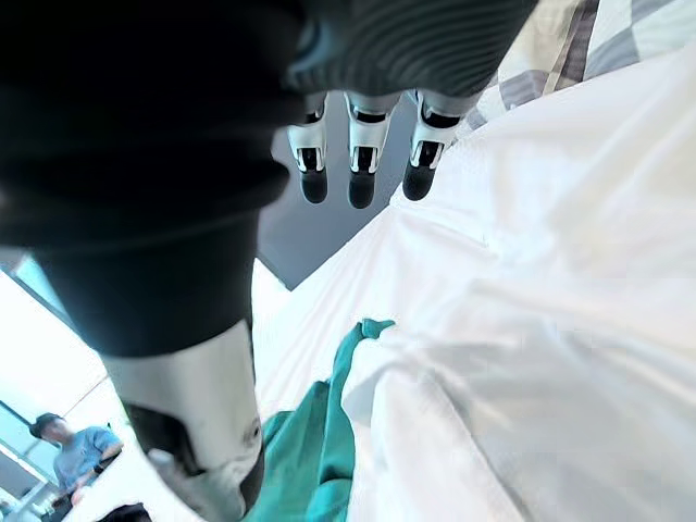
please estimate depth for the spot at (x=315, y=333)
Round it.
Estimated at 58 centimetres.

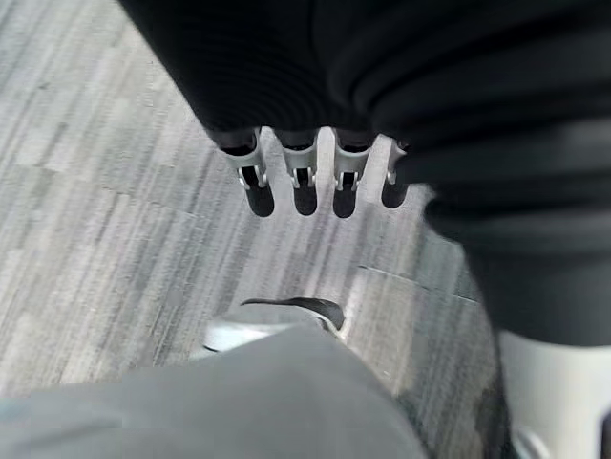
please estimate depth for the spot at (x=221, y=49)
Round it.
Estimated at 6 centimetres.

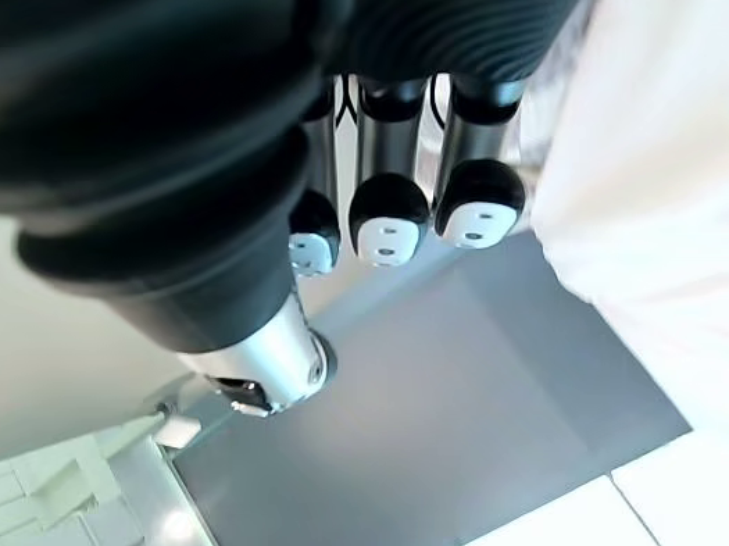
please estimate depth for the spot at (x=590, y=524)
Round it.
Estimated at 127 centimetres.

